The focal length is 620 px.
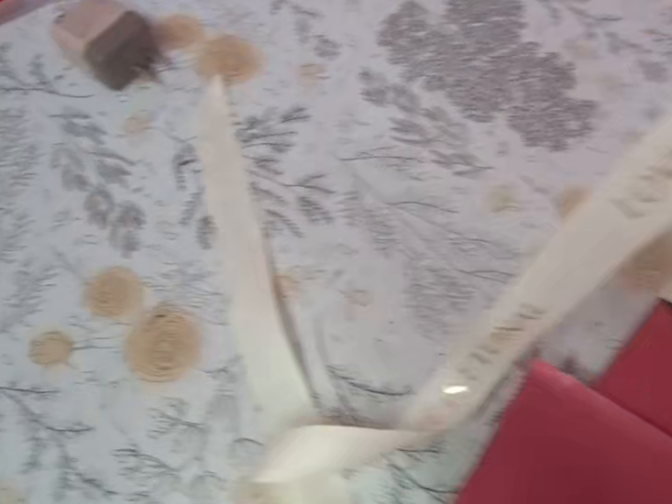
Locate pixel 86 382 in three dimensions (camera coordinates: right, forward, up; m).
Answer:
(-0.120, 0.317, -0.061)

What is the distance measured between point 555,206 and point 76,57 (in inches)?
11.58

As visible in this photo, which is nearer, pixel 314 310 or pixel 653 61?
pixel 314 310

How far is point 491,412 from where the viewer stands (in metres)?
0.297

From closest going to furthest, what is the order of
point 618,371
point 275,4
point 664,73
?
point 618,371
point 664,73
point 275,4

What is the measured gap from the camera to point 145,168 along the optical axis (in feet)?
1.233

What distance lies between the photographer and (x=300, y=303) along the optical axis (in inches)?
12.99

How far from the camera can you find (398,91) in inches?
15.54

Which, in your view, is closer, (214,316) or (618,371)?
(618,371)

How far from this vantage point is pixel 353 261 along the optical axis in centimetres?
34.0

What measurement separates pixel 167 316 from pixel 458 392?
0.505 ft

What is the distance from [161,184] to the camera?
0.370 m

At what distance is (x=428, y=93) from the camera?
1.292 feet

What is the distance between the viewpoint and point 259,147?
38.0cm

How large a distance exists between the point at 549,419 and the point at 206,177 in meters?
0.228

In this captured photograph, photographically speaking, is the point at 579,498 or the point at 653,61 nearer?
the point at 579,498

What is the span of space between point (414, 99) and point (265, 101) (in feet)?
0.303

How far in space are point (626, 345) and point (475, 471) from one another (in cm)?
9.4

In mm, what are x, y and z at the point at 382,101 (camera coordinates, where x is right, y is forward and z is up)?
(32, 392, 87)

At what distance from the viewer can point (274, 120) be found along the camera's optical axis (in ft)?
1.274

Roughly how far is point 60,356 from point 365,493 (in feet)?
0.542

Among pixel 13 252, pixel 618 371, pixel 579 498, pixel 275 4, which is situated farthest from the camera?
pixel 275 4

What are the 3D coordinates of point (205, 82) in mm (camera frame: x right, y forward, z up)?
(-78, 405, 98)
